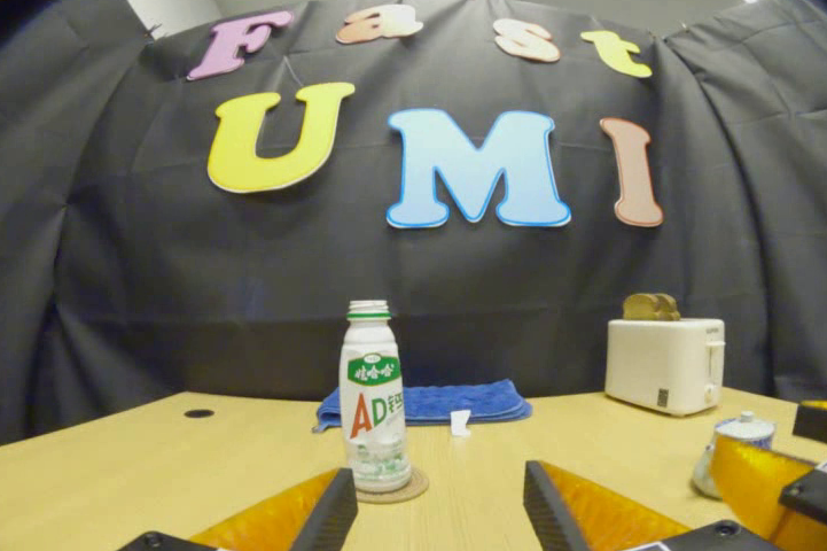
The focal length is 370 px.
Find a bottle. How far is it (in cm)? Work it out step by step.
Location: (369, 371)
Endpoints: (340, 398), (403, 393)
Apparent span = sqrt((403 - 340)^2 + (398 - 393)^2) = 63 px
Physical span: about 5.7 cm
Distance = focal length * physical span / apparent span = 370 * 5.7 / 63 = 33.5 cm
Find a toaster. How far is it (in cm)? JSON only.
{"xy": [665, 354], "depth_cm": 49.7}
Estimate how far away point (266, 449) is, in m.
0.433
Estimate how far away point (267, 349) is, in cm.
67.4
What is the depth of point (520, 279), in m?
0.693
